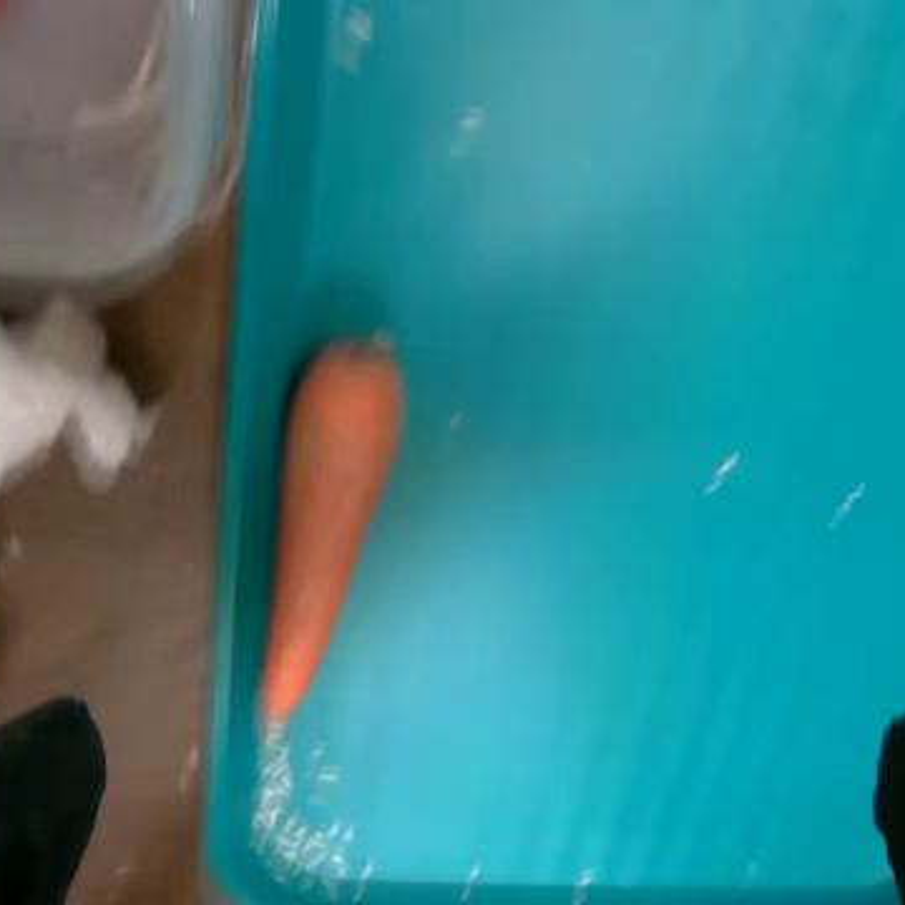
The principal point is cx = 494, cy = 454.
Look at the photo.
Operator: hey, could you tell me where the carrot is compared to the gripper's fingertips? i'd like x, y, z in centimetres, with the camera's axes being x right, y down, z forward.
Robot: (-3.8, -3.7, 11.9)
